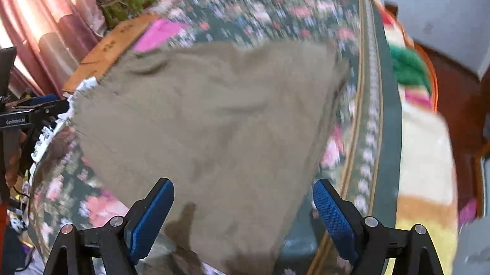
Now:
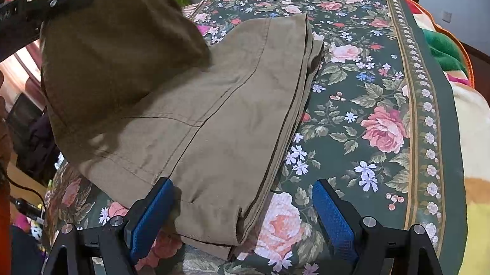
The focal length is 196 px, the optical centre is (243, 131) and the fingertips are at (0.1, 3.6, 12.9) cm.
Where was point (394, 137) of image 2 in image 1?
[331, 151]
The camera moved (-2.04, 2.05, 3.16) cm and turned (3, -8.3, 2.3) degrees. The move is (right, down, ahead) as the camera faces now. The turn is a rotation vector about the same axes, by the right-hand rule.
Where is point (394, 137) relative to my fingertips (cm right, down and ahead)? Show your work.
Match in image 1: (331, 151)
Lens distortion: too large to triangulate
Depth by eye ~ 13.9 cm
Right of the camera ~ 13.9 cm
Down from the camera ~ 0.5 cm
Offset = (right, down, depth) - fingertips = (13.9, 0.5, 13.9) - (0.1, 3.6, 12.9) = (13.8, -3.1, 1.0) cm
Is that point where the fingertips would close? no
